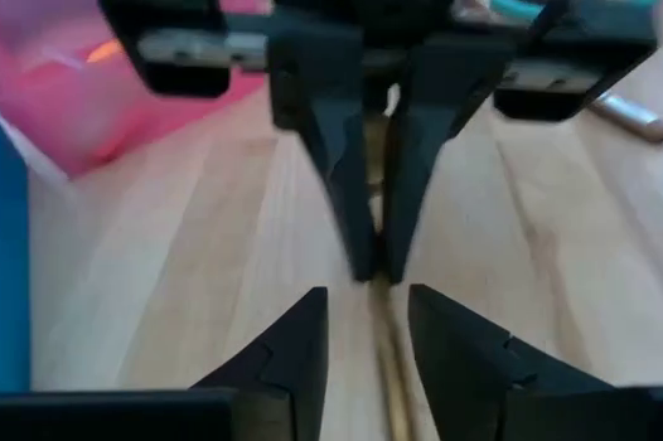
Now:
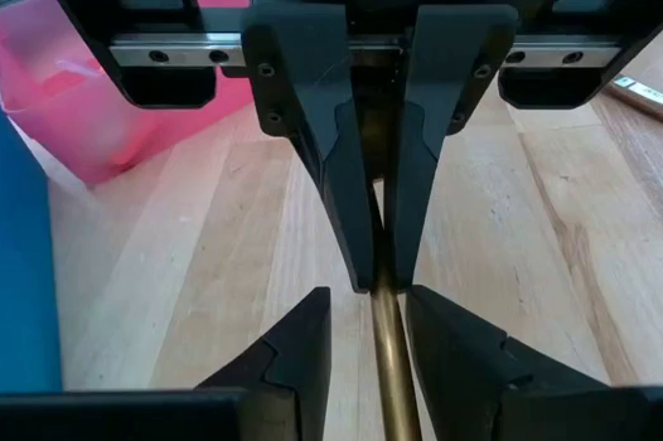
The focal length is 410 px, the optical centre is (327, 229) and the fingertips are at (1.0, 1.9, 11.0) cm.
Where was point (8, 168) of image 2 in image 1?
out of view
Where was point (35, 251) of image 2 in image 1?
[9, 240]
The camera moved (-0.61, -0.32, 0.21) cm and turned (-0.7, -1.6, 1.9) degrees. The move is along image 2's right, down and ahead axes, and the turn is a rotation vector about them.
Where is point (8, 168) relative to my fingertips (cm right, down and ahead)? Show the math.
Same point in image 1: out of view, so can't triangulate
Depth by eye ≈ 23.5 cm
Right of the camera ≈ -18.6 cm
Down from the camera ≈ -3.5 cm
Offset = (right, down, depth) - fingertips = (-18.6, -3.5, 23.5) - (1.0, 1.9, 11.0) = (-19.6, -5.4, 12.5) cm
Would the fingertips close on that exact spot? no
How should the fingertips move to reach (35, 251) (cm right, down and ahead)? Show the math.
Same point in image 1: (9, 240)
Lens distortion: small
With the camera's turn undone = (9, 240) rotated by (0.7, 1.6, -1.9) degrees = (28, 245)
Shift in x = 28 - 35 = -7 px, too small to triangulate
Depth by eye ≈ 22.5 cm
Right of the camera ≈ -16.2 cm
Down from the camera ≈ 1.2 cm
Offset = (right, down, depth) - fingertips = (-16.2, 1.2, 22.5) - (1.0, 1.9, 11.0) = (-17.2, -0.7, 11.5) cm
Would the fingertips close on that exact spot? no
